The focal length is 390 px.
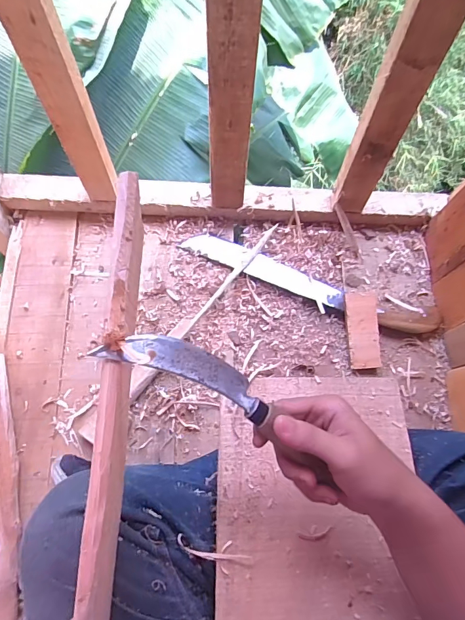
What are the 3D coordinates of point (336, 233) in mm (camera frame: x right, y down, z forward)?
(181, -132, 681)

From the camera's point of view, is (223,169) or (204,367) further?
(223,169)

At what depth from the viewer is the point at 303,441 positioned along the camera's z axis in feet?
0.855

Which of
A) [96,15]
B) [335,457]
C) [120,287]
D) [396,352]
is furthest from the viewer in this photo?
[96,15]

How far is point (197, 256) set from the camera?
65.9 centimetres

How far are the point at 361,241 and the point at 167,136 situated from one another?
829 millimetres

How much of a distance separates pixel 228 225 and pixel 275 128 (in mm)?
1535

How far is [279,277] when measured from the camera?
2.130ft

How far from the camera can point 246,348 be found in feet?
2.022

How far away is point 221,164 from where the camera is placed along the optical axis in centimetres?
56.1

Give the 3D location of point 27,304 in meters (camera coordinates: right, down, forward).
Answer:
(-0.325, -0.008, 0.627)

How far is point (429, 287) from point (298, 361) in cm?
26.1

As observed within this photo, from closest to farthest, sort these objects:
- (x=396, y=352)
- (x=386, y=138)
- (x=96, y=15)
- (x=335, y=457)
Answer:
1. (x=335, y=457)
2. (x=386, y=138)
3. (x=396, y=352)
4. (x=96, y=15)

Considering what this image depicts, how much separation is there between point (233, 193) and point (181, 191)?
0.102 m

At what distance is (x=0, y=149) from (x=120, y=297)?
1357 millimetres

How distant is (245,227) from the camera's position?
27.06 inches

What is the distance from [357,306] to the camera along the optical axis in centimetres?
59.9

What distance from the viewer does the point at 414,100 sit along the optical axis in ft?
1.554

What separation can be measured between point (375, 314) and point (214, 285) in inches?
10.13

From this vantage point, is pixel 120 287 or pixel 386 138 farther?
pixel 386 138

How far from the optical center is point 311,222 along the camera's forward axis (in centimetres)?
67.9

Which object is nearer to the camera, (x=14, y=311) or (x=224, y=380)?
(x=224, y=380)

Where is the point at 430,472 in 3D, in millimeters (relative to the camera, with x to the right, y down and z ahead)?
(202, 166, 388)
